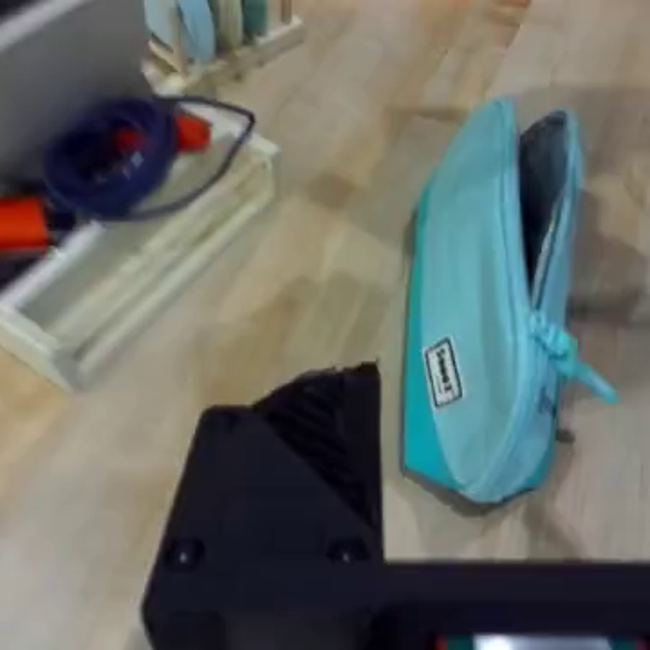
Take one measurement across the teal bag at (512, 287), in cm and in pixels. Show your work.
Real size ≈ 20.0 cm
Edges: (508, 497), (516, 118)
Size in pixels = sqrt((516 - 508)^2 + (497 - 118)^2) = 379 px
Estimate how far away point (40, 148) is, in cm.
37.4
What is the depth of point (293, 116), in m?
0.483
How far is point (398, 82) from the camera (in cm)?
51.6
